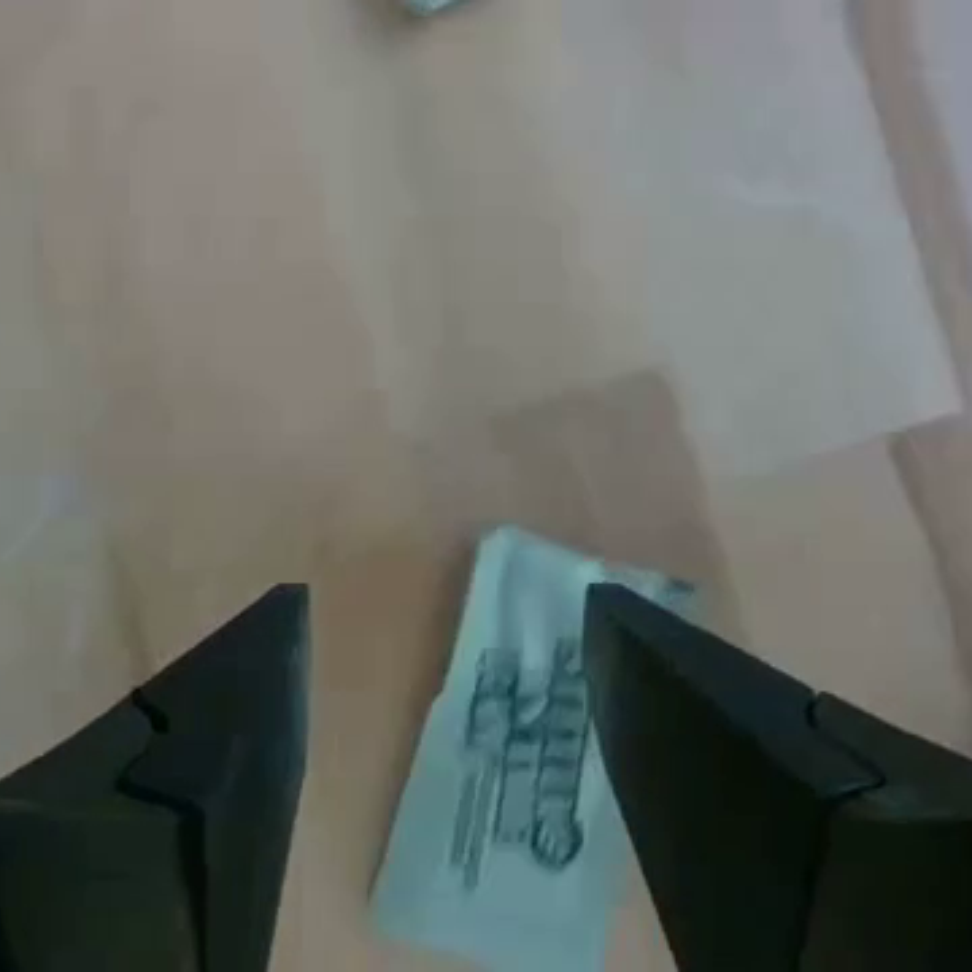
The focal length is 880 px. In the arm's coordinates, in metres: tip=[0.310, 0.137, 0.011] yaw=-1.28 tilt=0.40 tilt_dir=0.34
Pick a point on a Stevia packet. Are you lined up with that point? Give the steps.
Stevia packet: pixel (511, 743)
Going straight down, the gripper lands at: (459, 613)
Error right in the image ≈ 0.007 m
Error up in the image ≈ -0.019 m
Image right, in the arm's axes = (cos(yaw), sin(yaw)) = (cos(-1.28), sin(-1.28)) = (0.287, -0.958)
Image up, in the arm's axes = (-sin(yaw), cos(yaw)) = (0.958, 0.287)
Move = error right × image right + error up × image up = 0.007 × (0.287, -0.958) + (-0.019) × (0.958, 0.287) = (-0.016, -0.012) m
Target = tip + move = (0.310, 0.137) + (-0.016, -0.012) = (0.294, 0.125) m
Length of the move = √((-0.016)² + (-0.012)²) = 0.02000 m
Lined up (within 0.02 m)? 0.02000 ≥ 0.02, so no
